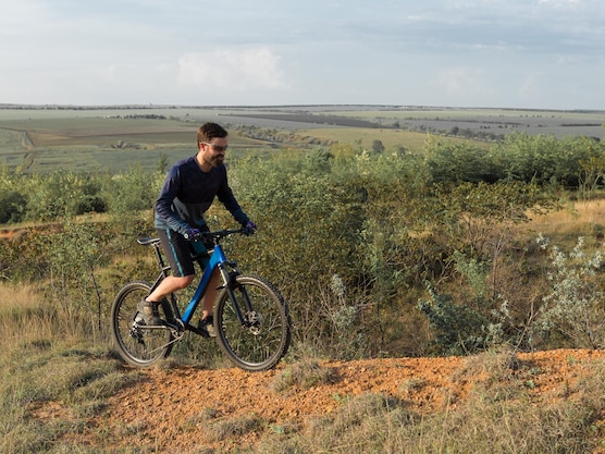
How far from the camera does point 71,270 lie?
10.0m

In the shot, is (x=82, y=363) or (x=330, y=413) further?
(x=82, y=363)

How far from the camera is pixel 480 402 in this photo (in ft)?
13.4

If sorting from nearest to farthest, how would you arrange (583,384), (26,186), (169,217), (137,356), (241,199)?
(583,384), (169,217), (137,356), (241,199), (26,186)

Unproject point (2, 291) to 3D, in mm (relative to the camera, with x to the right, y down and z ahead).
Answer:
(-5604, 1200, 11286)

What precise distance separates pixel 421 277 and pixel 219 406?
10475 mm

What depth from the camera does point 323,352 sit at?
654 cm

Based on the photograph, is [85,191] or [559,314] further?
[85,191]

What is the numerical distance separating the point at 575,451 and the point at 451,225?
36.4ft

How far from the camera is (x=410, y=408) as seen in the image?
14.3 ft

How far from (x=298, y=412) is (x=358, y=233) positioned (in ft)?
28.0

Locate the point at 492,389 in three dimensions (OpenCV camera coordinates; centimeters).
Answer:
(137, 117, 430)

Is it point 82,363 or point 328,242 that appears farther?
point 328,242

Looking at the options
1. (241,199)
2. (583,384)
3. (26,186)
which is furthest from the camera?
(26,186)

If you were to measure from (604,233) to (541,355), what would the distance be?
589 inches

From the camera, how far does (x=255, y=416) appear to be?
14.9 ft

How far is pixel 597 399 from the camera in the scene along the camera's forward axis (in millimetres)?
3976

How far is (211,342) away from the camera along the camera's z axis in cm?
767

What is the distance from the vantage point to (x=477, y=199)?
1408 centimetres

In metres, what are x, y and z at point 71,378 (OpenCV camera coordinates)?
(-2.06, 1.35, 5.36)

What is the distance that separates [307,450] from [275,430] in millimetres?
412

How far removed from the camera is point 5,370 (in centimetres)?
579

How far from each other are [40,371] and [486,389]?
4037 millimetres
